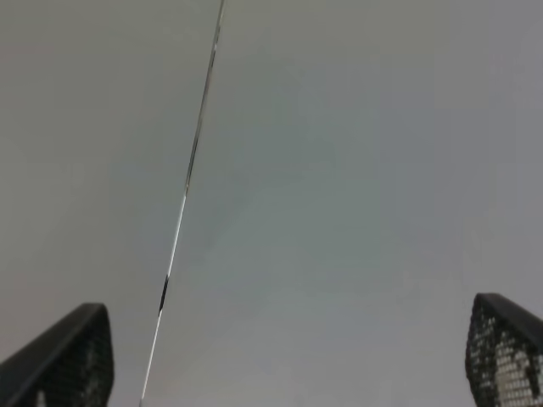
[INFO] the spot at pixel column 424, row 368 distance from the spot at pixel column 327, row 271 (mm): 118
[INFO] the spot at pixel column 75, row 224 distance to camera (mm): 437
[INFO] camera-to-spot at pixel column 246, row 94 distance (mm): 421
[INFO] true distance the spot at pixel column 309, row 164 to the spot at pixel column 75, row 224 (mm): 204
